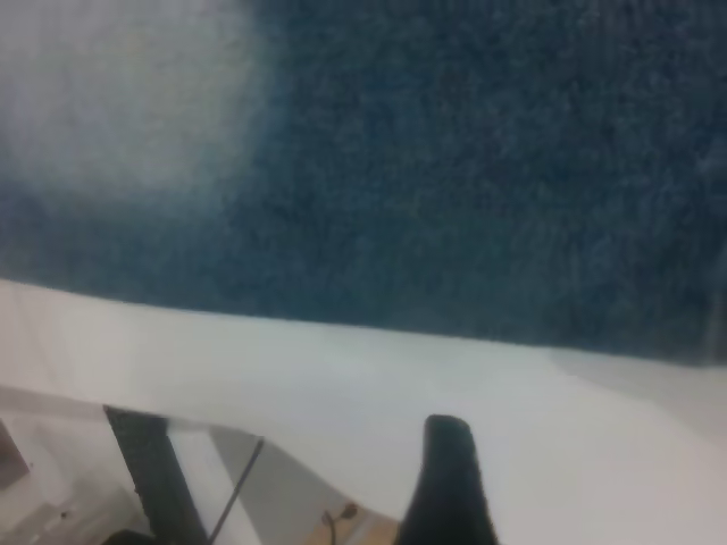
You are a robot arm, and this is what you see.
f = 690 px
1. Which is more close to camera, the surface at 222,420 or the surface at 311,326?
the surface at 311,326
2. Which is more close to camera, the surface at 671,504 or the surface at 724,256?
the surface at 724,256
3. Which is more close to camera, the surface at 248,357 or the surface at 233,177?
the surface at 233,177
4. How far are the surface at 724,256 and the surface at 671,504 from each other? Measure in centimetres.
6.3cm
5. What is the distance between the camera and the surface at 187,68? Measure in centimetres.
17.2cm
